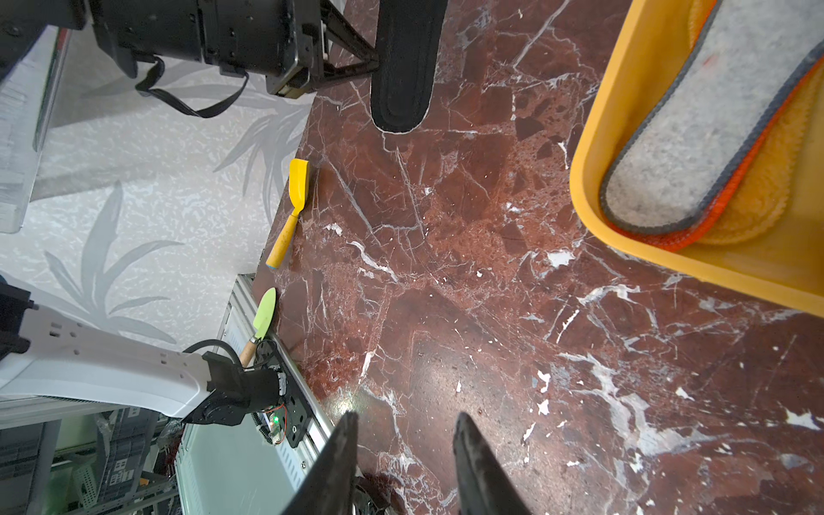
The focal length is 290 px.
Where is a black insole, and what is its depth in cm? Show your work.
Position in the image: (410, 22)
Opposite edges: (379, 61), (434, 67)
Size in pixels = √((434 - 379)² + (67 - 61)²) = 55 px
Physical size ≈ 5.7 cm
Distance = focal length · physical size / size in pixels = 290 · 5.7 / 55 = 30.1 cm
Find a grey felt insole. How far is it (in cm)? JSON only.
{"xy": [710, 104], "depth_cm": 18.7}
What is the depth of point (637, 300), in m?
0.223
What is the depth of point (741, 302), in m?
0.189
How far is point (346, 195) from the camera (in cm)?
47.9
